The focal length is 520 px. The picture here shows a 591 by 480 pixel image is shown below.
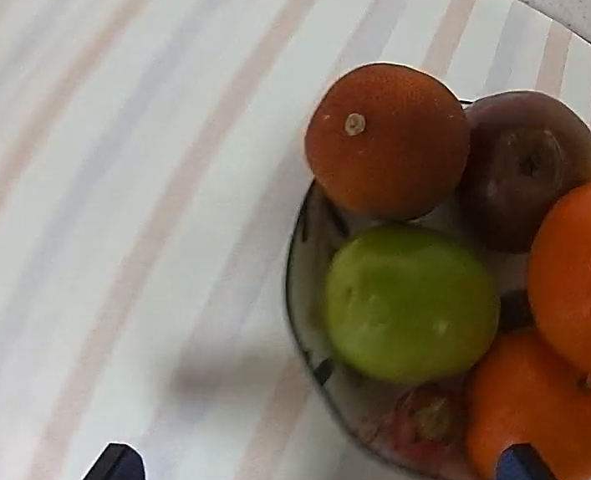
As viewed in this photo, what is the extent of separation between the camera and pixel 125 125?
0.225 meters

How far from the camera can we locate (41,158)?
0.217 metres

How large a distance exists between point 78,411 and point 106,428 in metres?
0.014

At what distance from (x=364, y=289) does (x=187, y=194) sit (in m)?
0.099

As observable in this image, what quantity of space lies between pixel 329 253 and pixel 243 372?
0.058m

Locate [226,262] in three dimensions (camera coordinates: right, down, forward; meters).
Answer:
(-0.028, 0.009, 0.208)

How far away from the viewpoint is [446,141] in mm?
152

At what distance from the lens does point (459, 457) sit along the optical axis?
15.8cm

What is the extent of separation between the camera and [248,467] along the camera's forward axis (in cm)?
18.2

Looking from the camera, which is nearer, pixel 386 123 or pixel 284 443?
pixel 386 123

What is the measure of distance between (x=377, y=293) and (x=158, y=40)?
0.178 meters

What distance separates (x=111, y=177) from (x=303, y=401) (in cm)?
12.7

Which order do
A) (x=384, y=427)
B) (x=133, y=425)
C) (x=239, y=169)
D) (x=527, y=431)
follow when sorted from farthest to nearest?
(x=239, y=169) → (x=133, y=425) → (x=384, y=427) → (x=527, y=431)

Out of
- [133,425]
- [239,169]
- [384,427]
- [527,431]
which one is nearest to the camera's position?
[527,431]

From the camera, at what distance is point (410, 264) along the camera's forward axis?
0.152m

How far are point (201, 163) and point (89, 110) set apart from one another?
0.212 feet

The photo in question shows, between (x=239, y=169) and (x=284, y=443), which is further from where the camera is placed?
(x=239, y=169)

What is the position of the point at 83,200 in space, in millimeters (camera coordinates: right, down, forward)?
(-93, -19, 212)

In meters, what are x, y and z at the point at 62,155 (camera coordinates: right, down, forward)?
(-0.107, -0.042, 0.218)

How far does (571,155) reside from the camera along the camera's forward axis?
16.1 cm

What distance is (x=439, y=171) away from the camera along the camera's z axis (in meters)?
0.153

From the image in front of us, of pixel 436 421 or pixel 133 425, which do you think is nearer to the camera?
pixel 436 421

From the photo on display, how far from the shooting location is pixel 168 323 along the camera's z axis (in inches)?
7.81
